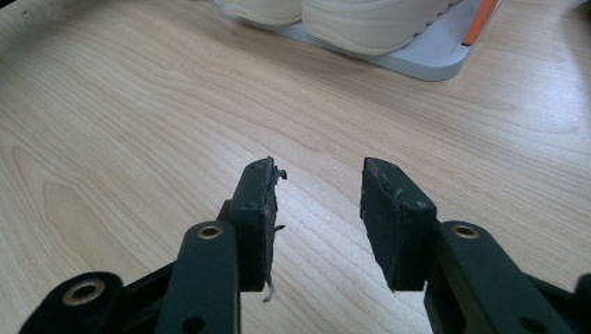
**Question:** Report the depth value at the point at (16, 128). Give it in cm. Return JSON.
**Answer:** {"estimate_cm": 25.3}

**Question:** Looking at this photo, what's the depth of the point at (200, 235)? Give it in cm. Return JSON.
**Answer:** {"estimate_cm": 6.9}

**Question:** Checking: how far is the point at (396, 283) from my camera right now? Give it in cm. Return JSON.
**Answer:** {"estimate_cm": 7.8}

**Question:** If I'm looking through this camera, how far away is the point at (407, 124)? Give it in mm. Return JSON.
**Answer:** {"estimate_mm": 196}

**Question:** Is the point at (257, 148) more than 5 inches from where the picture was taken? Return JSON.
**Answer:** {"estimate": true}

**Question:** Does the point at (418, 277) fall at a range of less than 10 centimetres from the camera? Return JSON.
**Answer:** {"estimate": true}

